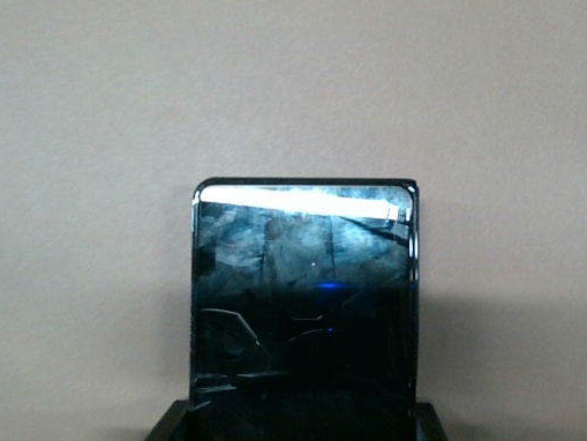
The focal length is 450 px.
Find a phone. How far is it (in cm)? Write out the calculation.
Position in the image: (302, 382)
Opposite edges: (192, 349), (417, 351)
Size in pixels = √((417 − 192)² + (351 − 349)²) = 225 px
True size ≈ 6.7 cm
Distance = focal length × true size / size in pixels = 450 × 6.7 / 225 = 13.4 cm
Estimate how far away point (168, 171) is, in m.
0.154
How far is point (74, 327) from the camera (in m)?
0.153
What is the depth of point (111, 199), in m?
0.153
